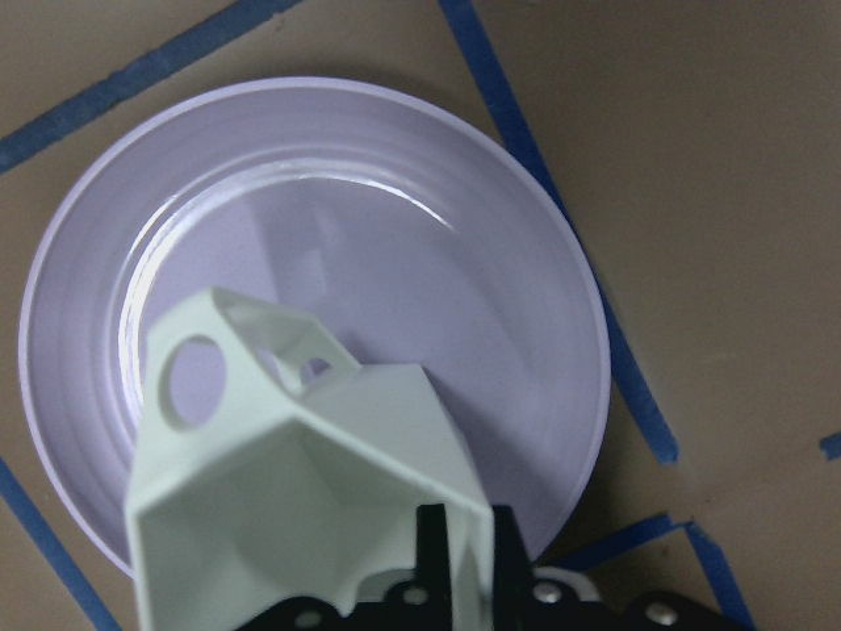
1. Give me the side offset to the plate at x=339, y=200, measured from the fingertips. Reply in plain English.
The side offset from the fingertips to the plate at x=339, y=200 works out to 42 mm to the left.
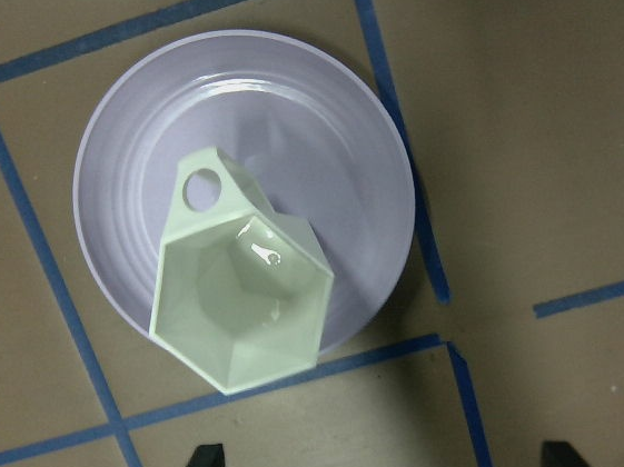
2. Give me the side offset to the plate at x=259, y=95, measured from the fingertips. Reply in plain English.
The side offset from the fingertips to the plate at x=259, y=95 works out to 64 mm to the left.
